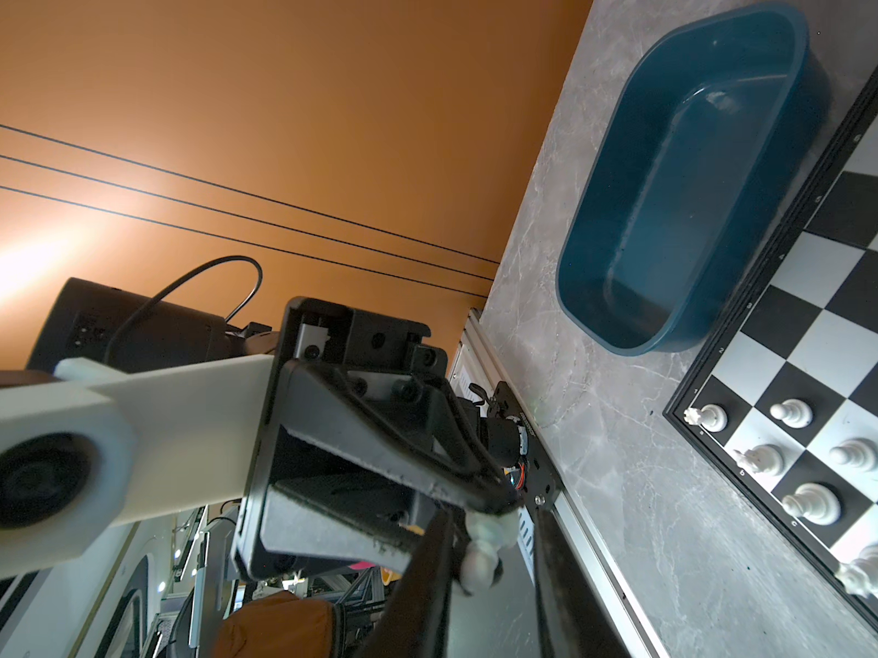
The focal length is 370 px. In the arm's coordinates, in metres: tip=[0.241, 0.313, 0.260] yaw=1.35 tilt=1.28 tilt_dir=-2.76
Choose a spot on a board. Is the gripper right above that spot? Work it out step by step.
Board: pixel (875, 318)
Where the gripper would land: (489, 529)
Gap right in the image ≈ 0.033 m
Gap up in the image ≈ 0.090 m
Image right, in the arm's axes = (cos(yaw), sin(yaw)) = (cos(1.35), sin(1.35)) = (0.219, 0.976)
Image up, in the arm's axes = (-sin(yaw), cos(yaw)) = (-0.976, 0.219)
Move = gap right * image right + gap up * image up = 0.033 * (0.219, 0.976) + 0.090 * (-0.976, 0.219) = (-0.081, 0.052) m
New position = tip + move = (0.241, 0.313) + (-0.081, 0.052) = (0.160, 0.365) m
Length of the move = sqrt((-0.081)^2 + 0.052^2) = 0.096 m
Lined up (within 0.02 m)? 0.096 >= 0.02, so no
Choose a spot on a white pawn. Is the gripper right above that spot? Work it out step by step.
White pawn: pixel (791, 412)
Where the gripper would land: (489, 529)
Gap right in the image ≈ -0.014 m (as if seen from straight overhead; perspective puts the point's pixel right of the landing spot)
Gap up in the image ≈ 0.050 m
Image right, in the arm's axes = (cos(yaw), sin(yaw)) = (cos(1.35), sin(1.35)) = (0.219, 0.976)
Image up, in the arm's axes = (-sin(yaw), cos(yaw)) = (-0.976, 0.219)
Move = gap right * image right + gap up * image up = -0.014 * (0.219, 0.976) + 0.050 * (-0.976, 0.219) = (-0.052, -0.003) m
New position = tip + move = (0.241, 0.313) + (-0.052, -0.003) = (0.189, 0.310) m
Length of the move = sqrt((-0.052)^2 + (-0.003)^2) = 0.052 m
Lined up (within 0.02 m)? 0.052 >= 0.02, so no
